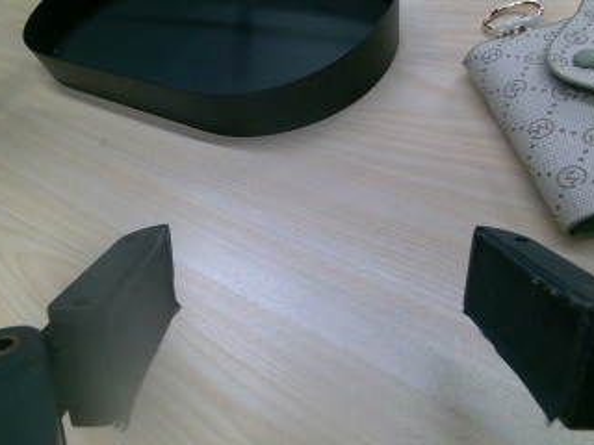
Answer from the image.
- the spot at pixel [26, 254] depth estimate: 20.5 centimeters
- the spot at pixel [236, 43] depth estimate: 27.0 centimeters
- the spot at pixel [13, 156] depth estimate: 25.8 centimeters
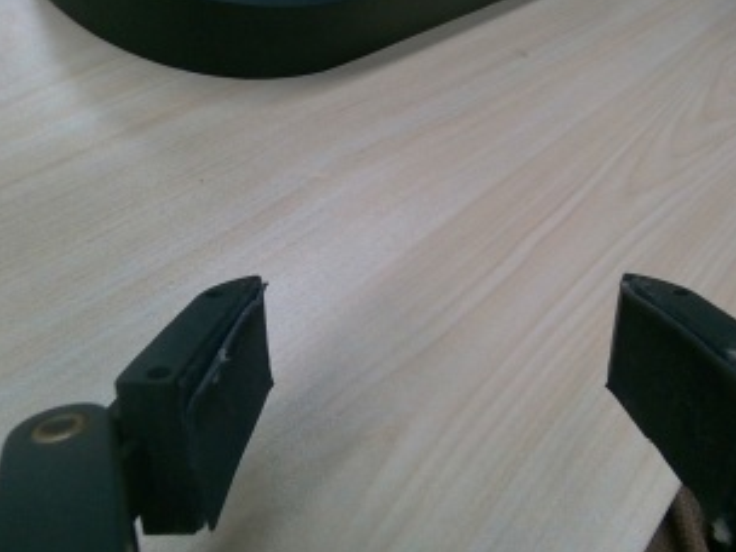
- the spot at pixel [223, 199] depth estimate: 16.2 centimeters
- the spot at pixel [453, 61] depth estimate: 22.0 centimeters
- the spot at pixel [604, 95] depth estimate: 23.5 centimeters
